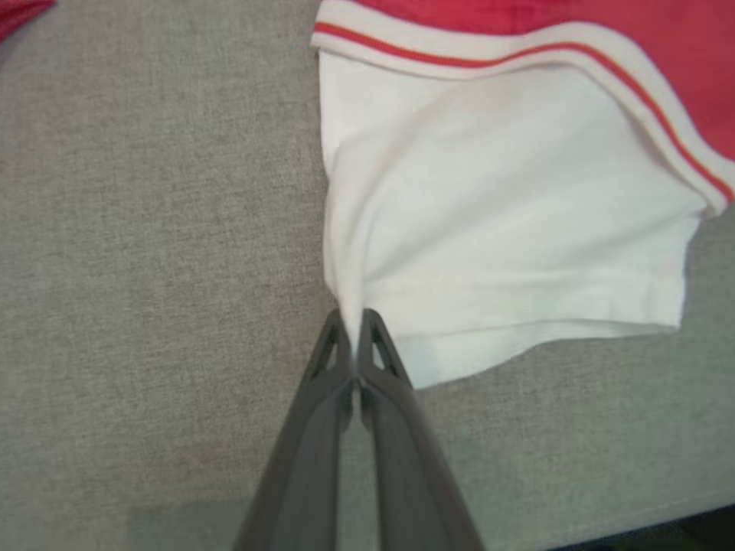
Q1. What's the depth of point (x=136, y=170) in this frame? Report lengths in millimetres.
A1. Roughly 127 millimetres from the viewpoint.

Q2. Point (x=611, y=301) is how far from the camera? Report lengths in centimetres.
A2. 12.2 centimetres or so.

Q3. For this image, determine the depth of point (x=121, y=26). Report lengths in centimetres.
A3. Maybe 13.6 centimetres.

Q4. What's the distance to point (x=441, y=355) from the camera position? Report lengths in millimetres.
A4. 115 millimetres.

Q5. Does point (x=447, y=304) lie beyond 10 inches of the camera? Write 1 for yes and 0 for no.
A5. 0

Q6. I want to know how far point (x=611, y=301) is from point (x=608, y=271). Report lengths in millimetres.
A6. Estimated: 10 millimetres.

